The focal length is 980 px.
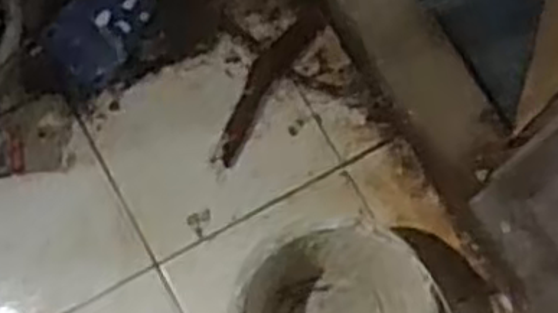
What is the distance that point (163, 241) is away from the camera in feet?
4.520

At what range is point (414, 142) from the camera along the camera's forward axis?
1.403 metres

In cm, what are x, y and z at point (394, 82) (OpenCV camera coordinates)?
(16.1, -10.3, 136.4)

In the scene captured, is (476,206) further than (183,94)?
No

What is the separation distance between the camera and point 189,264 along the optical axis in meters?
1.376

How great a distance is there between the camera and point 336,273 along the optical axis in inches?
53.40

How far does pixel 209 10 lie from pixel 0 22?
1.033ft

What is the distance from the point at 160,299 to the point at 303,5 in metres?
0.478

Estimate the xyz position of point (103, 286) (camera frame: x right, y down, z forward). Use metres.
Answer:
(-0.247, 0.182, 1.364)

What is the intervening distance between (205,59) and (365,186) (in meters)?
0.301

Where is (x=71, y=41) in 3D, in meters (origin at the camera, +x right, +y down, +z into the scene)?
(-0.290, -0.161, 1.369)

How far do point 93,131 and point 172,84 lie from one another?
13.3 cm

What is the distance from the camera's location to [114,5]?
4.432ft

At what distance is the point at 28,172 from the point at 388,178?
0.514m

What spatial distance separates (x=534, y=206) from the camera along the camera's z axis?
105.1cm

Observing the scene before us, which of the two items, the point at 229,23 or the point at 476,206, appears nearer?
the point at 476,206

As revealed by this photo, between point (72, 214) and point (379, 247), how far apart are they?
45.2 centimetres

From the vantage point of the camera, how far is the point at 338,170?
140.3 centimetres

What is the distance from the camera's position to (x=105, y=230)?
1.378 metres

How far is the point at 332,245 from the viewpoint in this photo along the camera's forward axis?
3.992 ft
